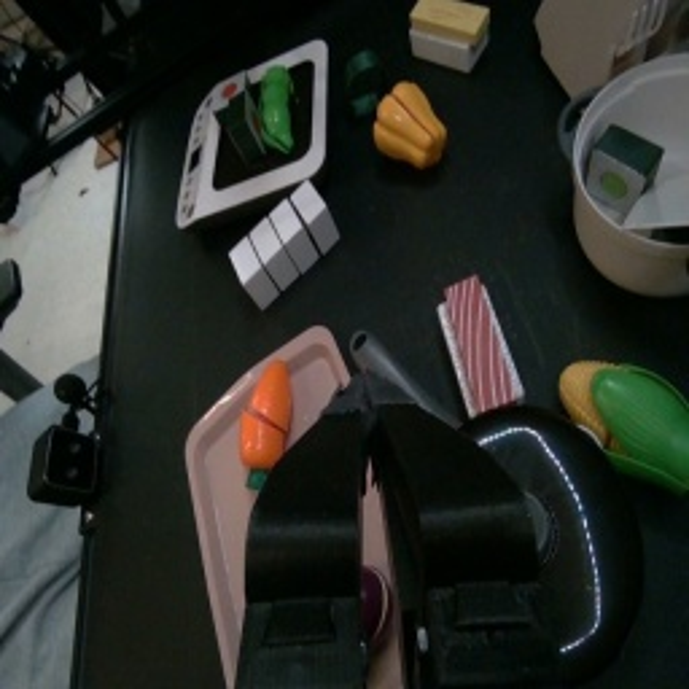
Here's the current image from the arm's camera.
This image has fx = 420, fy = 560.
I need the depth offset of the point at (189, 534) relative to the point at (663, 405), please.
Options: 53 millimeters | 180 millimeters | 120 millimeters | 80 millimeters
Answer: 120 millimeters
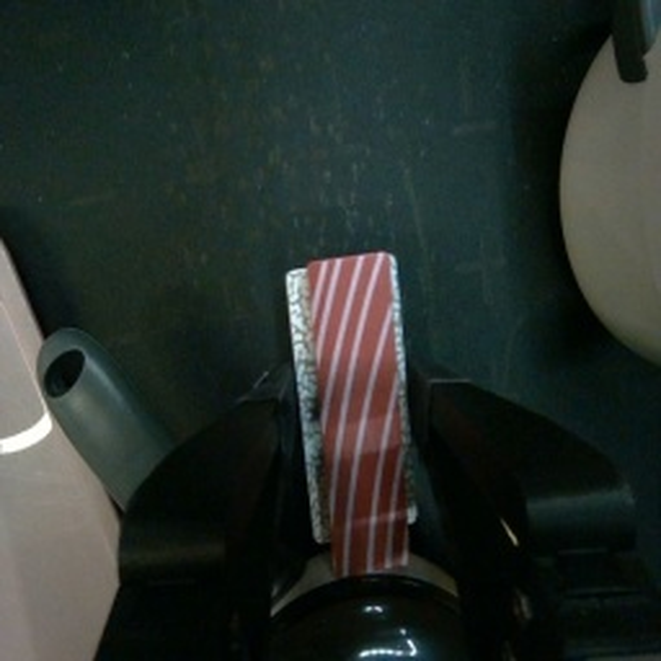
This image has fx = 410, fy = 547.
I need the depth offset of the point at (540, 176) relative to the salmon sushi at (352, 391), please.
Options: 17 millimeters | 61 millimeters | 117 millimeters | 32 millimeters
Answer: 32 millimeters
